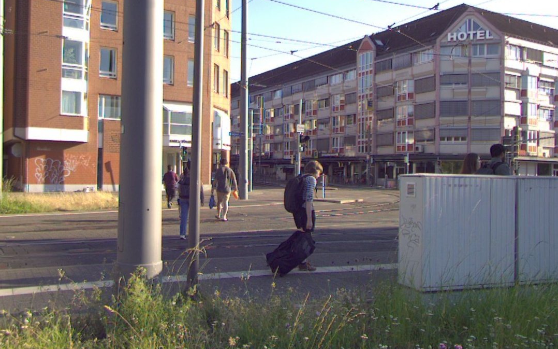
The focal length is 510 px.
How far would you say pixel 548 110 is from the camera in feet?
214

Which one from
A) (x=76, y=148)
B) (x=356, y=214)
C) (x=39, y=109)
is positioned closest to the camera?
(x=356, y=214)

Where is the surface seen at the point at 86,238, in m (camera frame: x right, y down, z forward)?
(-3.78, 1.20, 9.66)

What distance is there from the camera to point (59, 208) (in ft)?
54.1

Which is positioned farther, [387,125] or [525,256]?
[387,125]

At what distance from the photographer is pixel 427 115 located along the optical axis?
202 feet

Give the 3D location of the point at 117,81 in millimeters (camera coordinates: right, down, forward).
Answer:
(-1384, -758, 4210)

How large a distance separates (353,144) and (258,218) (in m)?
58.6

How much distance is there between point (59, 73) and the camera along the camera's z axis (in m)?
31.8

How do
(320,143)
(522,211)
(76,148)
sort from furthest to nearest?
1. (320,143)
2. (76,148)
3. (522,211)

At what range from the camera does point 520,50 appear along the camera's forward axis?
199 feet

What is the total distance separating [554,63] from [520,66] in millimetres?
6980

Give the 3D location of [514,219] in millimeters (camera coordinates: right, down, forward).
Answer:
(2397, 438, 5542)

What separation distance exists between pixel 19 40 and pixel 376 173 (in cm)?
4869

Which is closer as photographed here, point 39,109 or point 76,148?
point 39,109

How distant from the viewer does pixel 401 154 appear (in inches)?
2074

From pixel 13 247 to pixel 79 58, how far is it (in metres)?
27.3

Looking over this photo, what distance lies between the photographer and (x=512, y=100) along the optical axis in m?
60.5

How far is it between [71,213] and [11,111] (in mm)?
20844

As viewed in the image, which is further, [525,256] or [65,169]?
[65,169]

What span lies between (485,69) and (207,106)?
35.0 metres

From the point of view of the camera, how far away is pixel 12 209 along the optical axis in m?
15.5

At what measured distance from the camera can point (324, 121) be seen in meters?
78.4
